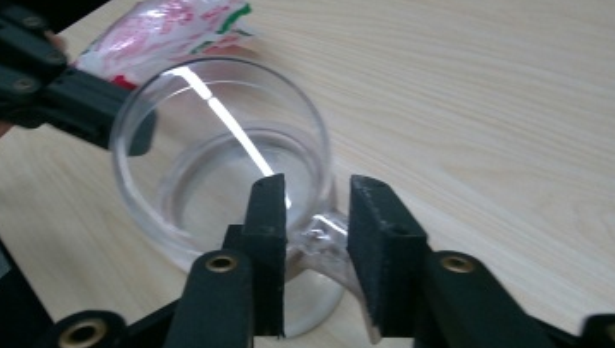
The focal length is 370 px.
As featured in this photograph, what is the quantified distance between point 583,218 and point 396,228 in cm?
20.5

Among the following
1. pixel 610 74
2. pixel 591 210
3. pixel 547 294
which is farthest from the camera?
pixel 610 74

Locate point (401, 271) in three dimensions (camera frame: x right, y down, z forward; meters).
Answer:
(0.019, 0.020, 0.077)

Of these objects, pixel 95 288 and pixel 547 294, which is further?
pixel 95 288

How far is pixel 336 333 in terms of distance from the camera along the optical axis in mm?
204

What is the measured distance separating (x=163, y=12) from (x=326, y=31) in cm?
15.6

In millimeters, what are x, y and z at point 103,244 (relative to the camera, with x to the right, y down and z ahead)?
(-149, 51, 261)

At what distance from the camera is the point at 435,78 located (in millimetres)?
313

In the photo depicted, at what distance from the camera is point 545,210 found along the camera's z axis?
0.758ft

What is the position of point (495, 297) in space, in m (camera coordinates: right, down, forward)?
(0.031, 0.021, 0.063)

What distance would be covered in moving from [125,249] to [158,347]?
0.720 ft

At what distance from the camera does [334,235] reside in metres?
0.121

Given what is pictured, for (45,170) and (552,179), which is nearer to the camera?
(552,179)

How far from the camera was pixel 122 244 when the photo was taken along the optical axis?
0.259 metres

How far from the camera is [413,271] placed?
77 mm

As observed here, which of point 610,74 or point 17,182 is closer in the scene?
point 610,74

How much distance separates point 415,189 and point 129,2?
458mm

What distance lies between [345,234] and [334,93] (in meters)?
0.219

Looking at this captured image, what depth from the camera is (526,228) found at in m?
0.226

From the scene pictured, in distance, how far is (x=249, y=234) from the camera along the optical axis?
0.243 feet

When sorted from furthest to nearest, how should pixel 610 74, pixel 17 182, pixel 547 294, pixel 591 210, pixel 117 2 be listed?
pixel 117 2 → pixel 17 182 → pixel 610 74 → pixel 591 210 → pixel 547 294

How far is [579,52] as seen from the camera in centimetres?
30.7

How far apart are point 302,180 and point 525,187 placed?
16.3 cm
